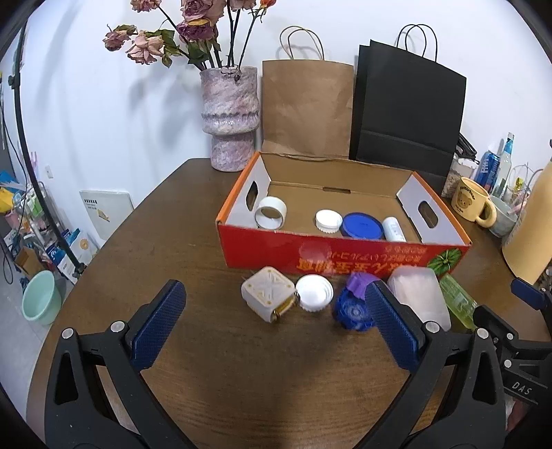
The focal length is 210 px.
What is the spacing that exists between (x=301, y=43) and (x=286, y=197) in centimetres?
36.7

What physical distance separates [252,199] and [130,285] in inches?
8.43

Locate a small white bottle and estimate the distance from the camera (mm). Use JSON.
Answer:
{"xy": [393, 229], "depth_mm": 278}

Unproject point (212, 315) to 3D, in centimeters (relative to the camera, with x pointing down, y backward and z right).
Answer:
(10.1, -20.0, -6.5)

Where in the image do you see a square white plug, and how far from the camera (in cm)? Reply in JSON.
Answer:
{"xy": [268, 294], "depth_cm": 19.1}

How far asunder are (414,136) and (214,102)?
0.419 m

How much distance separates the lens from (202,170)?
486mm

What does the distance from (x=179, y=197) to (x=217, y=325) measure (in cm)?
27.8

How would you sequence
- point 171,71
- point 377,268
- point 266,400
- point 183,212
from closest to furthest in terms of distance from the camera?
point 266,400, point 377,268, point 183,212, point 171,71

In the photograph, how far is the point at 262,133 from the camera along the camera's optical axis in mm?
512

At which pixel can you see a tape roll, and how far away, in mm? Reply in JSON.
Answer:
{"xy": [271, 217], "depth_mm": 306}

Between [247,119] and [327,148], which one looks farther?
[327,148]

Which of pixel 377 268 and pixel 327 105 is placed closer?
pixel 377 268

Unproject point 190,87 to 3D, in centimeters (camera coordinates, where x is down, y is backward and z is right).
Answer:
(-35.1, -45.4, -22.2)

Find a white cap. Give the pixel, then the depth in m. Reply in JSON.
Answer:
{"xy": [328, 221], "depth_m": 0.305}

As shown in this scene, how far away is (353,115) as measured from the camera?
1.324 feet

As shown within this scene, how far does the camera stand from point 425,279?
0.616ft

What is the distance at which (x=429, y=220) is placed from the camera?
0.939 ft

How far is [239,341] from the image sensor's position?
179 mm

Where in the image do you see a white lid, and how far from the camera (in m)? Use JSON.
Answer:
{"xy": [315, 293], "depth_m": 0.210}

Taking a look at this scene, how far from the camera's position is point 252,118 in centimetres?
41.1

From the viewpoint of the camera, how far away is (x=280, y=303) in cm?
18.5

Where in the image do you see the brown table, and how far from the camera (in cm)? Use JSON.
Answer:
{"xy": [145, 249], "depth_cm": 27.1}
